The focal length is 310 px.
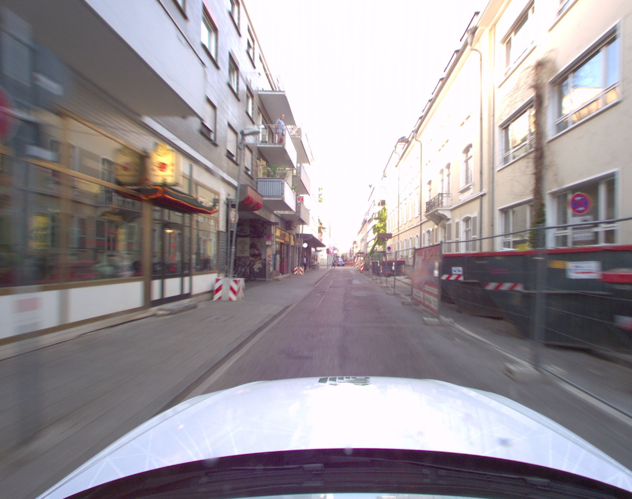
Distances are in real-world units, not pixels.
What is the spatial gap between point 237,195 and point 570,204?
11.8m

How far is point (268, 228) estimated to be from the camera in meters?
20.6

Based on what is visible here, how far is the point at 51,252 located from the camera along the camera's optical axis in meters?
5.55

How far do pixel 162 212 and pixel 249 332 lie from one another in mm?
4016

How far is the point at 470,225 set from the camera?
17.5 m

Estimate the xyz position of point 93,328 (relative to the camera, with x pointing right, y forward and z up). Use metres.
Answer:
(-4.06, 6.08, -1.44)

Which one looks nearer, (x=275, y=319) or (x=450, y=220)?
(x=275, y=319)

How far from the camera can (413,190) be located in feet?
104

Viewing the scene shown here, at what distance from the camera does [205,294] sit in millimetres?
10757

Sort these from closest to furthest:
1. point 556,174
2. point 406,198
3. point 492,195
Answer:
point 556,174 < point 492,195 < point 406,198

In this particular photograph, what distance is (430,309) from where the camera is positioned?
8.23 m

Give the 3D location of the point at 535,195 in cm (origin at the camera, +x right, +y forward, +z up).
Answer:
(801, 1094, 195)

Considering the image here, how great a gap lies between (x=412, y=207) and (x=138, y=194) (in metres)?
28.0

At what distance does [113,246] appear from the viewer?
7.23 metres

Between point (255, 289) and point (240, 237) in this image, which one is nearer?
point (255, 289)

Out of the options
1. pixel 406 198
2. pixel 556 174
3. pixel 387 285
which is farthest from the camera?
pixel 406 198

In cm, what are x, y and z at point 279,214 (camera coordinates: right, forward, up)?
(-249, 2227, 237)

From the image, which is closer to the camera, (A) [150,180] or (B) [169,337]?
(B) [169,337]

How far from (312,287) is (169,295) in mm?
10499

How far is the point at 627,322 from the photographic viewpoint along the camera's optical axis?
3.26 metres

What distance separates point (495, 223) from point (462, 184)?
4833 mm

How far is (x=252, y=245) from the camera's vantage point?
69.0 ft

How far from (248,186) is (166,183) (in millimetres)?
6305
